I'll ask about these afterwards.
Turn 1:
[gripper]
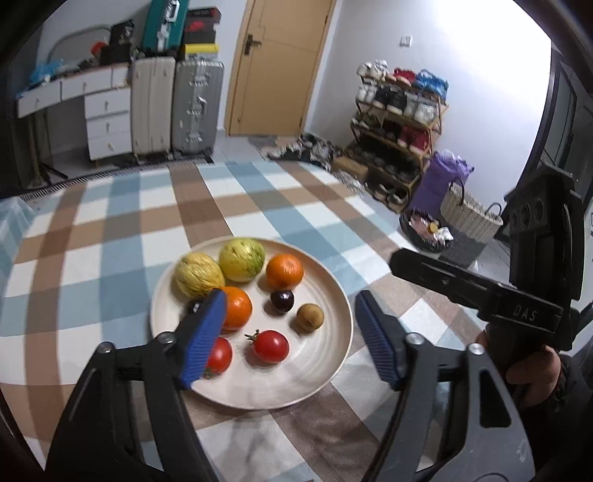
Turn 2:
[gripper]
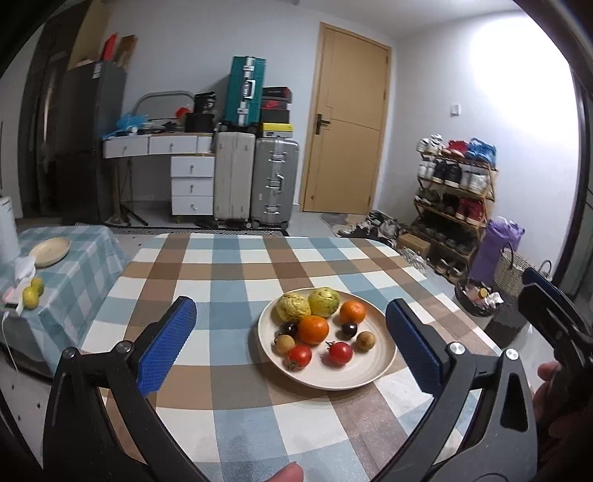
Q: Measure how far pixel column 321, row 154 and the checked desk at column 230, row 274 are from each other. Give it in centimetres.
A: 215.4 centimetres
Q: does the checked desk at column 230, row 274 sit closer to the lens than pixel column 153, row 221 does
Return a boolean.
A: True
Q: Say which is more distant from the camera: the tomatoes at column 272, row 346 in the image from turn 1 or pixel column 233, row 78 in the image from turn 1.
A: Pixel column 233, row 78 in the image from turn 1
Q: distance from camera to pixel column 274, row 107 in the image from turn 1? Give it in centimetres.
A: 218.5 centimetres
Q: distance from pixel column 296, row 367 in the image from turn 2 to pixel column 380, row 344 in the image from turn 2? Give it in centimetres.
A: 13.6 centimetres
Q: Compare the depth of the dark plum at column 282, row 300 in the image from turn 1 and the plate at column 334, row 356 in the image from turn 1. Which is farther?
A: The dark plum
